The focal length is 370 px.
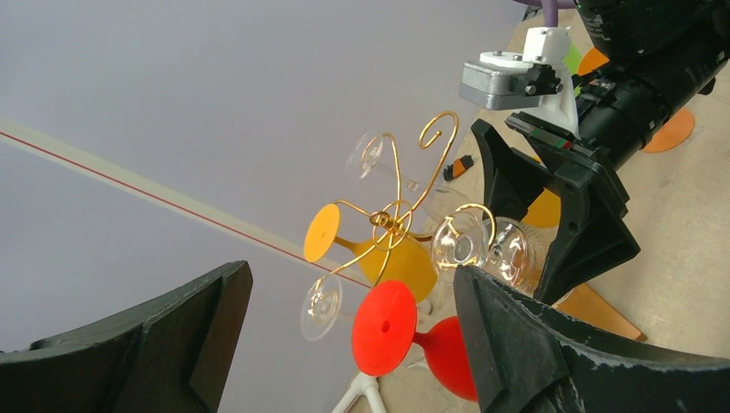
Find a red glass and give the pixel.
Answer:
[384, 327]

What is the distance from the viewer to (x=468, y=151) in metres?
0.851

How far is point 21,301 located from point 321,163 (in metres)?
0.518

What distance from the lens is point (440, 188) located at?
858mm

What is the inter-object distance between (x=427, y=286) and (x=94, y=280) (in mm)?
526

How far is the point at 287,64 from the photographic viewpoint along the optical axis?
26.75 inches

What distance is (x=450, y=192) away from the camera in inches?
32.53

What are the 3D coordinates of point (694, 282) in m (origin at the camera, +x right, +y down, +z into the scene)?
(0.375, 0.085, 0.424)

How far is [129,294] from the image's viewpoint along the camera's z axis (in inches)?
23.94

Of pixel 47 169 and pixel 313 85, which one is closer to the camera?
pixel 47 169

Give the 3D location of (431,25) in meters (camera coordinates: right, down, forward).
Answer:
(0.135, -0.407, 0.813)

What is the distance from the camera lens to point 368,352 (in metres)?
0.289

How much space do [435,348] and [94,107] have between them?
602 mm

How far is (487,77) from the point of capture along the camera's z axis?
0.216 metres

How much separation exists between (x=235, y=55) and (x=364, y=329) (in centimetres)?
54.4

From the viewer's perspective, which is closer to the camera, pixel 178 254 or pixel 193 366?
pixel 193 366

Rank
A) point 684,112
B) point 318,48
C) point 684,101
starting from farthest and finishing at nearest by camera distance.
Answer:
point 318,48, point 684,112, point 684,101

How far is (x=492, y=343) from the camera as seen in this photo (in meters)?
0.106
